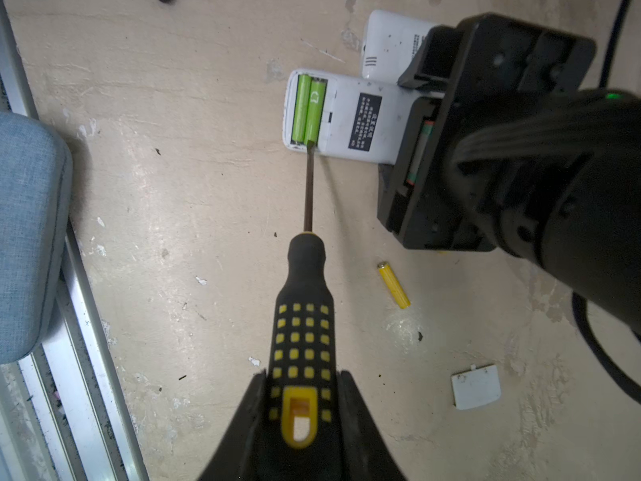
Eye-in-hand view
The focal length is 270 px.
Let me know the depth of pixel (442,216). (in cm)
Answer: It's 15.2 cm away.
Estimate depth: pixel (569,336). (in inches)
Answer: I'd estimate 11.9 in.
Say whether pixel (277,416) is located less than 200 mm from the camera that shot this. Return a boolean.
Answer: true
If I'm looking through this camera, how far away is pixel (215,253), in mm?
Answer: Depth: 217 mm.
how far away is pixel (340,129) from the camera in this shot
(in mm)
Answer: The camera is 209 mm from pixel (340,129).
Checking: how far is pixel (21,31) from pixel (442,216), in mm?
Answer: The distance is about 305 mm.
